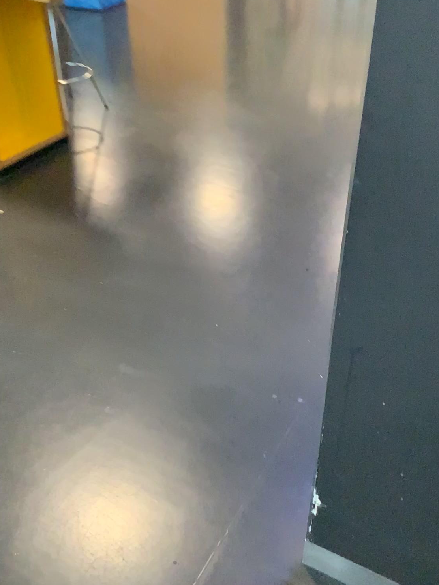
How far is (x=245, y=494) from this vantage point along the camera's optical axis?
149 centimetres

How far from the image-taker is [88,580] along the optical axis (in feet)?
4.34

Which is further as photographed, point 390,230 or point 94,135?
point 94,135

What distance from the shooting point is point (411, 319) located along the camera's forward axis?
2.86 ft

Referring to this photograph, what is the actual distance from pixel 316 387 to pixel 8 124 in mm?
1961

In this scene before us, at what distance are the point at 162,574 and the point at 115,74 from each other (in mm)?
3214

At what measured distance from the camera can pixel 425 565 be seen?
1.16 m

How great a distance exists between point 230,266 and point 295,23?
3085 millimetres

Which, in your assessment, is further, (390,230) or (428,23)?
(390,230)

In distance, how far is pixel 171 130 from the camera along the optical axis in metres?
3.18

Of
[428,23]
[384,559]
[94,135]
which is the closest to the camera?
[428,23]

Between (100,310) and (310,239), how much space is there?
83 cm

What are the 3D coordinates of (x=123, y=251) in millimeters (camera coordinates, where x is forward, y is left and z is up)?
(2315, 349, 149)

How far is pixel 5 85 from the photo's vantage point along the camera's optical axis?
2.84m

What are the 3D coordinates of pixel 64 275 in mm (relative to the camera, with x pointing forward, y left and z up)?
(2204, 537, 59)

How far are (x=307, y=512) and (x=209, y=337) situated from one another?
677mm

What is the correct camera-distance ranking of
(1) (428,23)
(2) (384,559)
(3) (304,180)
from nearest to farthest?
(1) (428,23)
(2) (384,559)
(3) (304,180)

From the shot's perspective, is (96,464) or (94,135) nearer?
(96,464)

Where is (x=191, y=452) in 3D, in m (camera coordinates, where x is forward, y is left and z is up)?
(1.59, 0.07, -0.41)

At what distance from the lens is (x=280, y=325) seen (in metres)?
1.98

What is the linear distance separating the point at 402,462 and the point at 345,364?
21 cm

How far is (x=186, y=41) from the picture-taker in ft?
14.3

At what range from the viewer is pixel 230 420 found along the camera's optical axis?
1.67 metres
